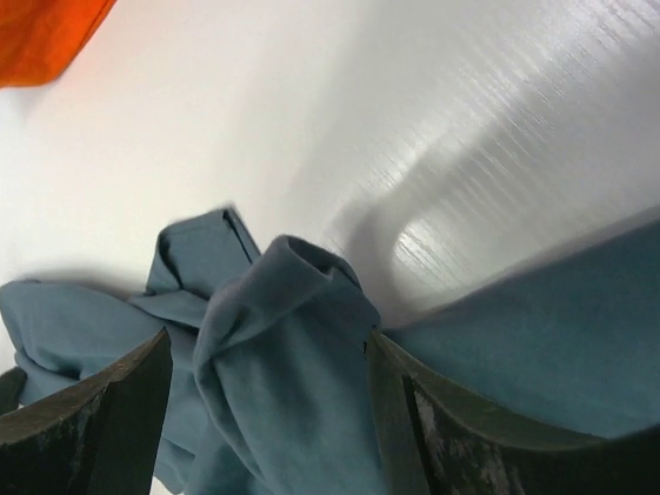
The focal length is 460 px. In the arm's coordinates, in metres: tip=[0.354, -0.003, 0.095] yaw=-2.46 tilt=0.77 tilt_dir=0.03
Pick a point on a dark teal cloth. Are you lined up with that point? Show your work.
Dark teal cloth: pixel (268, 447)
Spot straight below the gripper: (360, 281)
Gap right in the image ≈ -0.014 m
Gap up in the image ≈ -0.063 m
Image right, in the arm's axes = (cos(yaw), sin(yaw)) = (cos(-2.46), sin(-2.46)) = (-0.777, -0.630)
Image up, in the arm's axes = (-sin(yaw), cos(yaw)) = (0.630, -0.777)
Move = gap right * image right + gap up * image up = -0.014 * (-0.777, -0.630) + (-0.063) * (0.630, -0.777) = (-0.029, 0.058) m
New position = tip + move = (0.354, -0.003) + (-0.029, 0.058) = (0.325, 0.055) m
Distance to move = sqrt((-0.029)^2 + 0.058^2) = 0.065 m
Lined up (within 0.02 m)? 0.065 >= 0.02, so no
